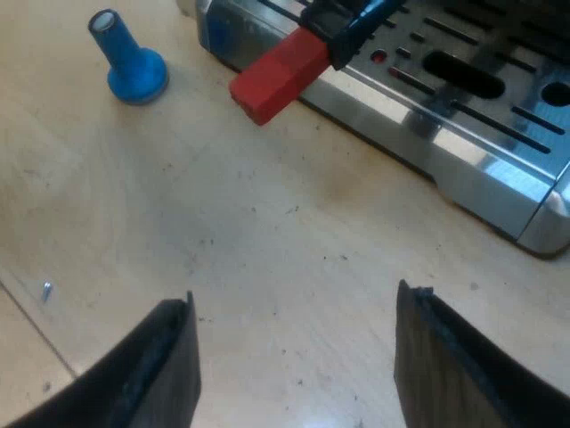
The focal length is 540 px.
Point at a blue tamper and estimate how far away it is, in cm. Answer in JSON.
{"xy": [129, 58], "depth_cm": 43.3}
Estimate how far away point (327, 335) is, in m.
0.349
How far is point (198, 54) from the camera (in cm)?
47.6
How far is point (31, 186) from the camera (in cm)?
44.4
